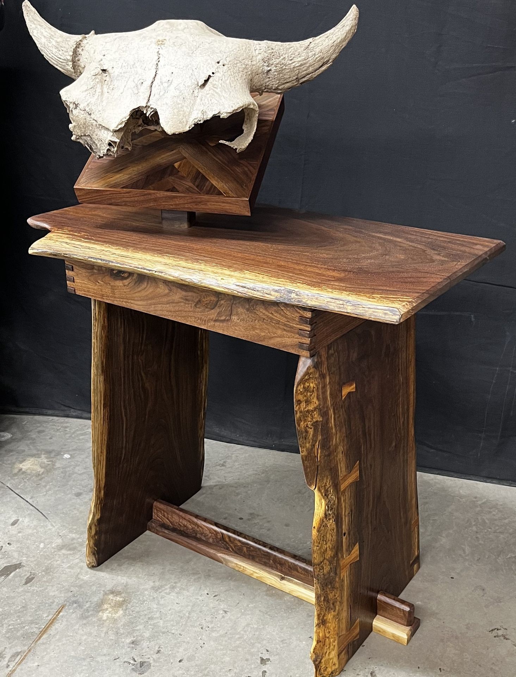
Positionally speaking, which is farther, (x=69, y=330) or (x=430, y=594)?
(x=69, y=330)

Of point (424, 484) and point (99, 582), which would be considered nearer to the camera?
point (99, 582)

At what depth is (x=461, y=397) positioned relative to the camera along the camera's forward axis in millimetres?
2469

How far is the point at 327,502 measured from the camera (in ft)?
5.10

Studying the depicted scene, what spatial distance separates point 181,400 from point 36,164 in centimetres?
110

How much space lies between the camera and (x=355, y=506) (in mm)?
1665

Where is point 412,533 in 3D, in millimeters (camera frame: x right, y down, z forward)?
(446, 560, 2016)

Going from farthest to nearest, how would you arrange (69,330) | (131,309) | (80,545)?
(69,330) → (80,545) → (131,309)

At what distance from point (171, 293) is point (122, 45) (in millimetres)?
549

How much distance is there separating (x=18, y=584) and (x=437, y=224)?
1.68 meters

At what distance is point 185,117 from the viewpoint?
142 centimetres

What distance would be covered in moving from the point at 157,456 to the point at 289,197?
3.20 ft

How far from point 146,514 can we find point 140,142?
1.19 metres

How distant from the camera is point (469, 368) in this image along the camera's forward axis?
7.95 feet

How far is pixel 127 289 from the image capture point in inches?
65.6

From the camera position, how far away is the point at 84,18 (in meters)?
2.41

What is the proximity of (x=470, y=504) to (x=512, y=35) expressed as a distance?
1504 millimetres

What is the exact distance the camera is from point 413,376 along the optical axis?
1.86 meters

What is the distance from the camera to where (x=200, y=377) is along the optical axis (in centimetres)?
231

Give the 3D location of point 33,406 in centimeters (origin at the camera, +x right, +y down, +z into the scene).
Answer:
(-95, 29, 298)

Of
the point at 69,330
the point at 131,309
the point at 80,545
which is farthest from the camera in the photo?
the point at 69,330

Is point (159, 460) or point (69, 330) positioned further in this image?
point (69, 330)

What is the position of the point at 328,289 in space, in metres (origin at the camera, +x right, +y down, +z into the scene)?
(0.13, -0.09, 1.32)
